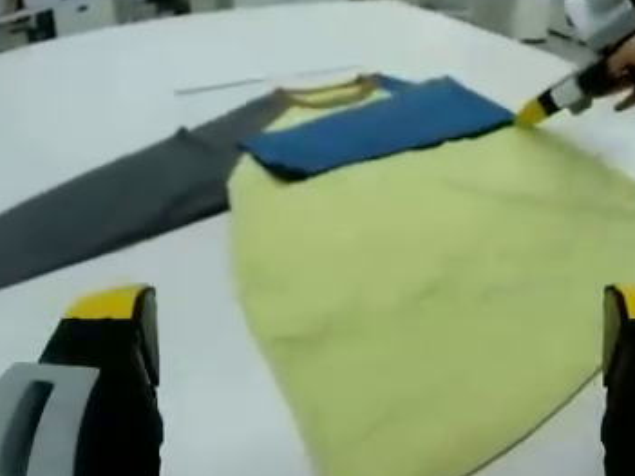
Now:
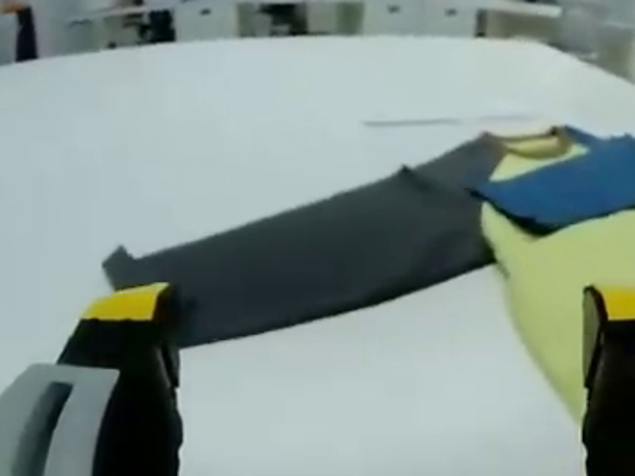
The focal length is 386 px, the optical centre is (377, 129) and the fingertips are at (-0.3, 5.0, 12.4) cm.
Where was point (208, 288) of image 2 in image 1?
[4, 247]
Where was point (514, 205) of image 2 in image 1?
[273, 154]
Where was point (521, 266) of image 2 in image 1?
[258, 212]
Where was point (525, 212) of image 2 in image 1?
[278, 159]
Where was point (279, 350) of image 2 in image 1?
[35, 292]
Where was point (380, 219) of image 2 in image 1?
[143, 177]
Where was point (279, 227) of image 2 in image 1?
[63, 191]
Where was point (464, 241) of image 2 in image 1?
[209, 191]
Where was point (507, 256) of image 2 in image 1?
[246, 201]
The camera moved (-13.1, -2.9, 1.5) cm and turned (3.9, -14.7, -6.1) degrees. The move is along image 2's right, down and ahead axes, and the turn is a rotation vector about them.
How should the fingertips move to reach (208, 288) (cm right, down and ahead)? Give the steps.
Same point in image 1: (4, 247)
Lens distortion: too large to triangulate
Depth by eye ≈ 22.6 cm
Right of the camera ≈ -11.4 cm
Down from the camera ≈ 10.8 cm
From the fingertips = (right, down, depth) - fingertips = (-11.4, 10.8, 22.6) - (-0.3, 5.0, 12.4) = (-11.1, 5.8, 10.2) cm
Between the fingers? no
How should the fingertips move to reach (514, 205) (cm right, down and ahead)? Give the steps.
Same point in image 1: (273, 154)
Lens distortion: too large to triangulate
Depth by eye ≈ 32.6 cm
Right of the camera ≈ 12.3 cm
Down from the camera ≈ 6.9 cm
From the fingertips = (right, down, depth) - fingertips = (12.3, 6.9, 32.6) - (-0.3, 5.0, 12.4) = (12.6, 1.9, 20.2) cm
Between the fingers? no
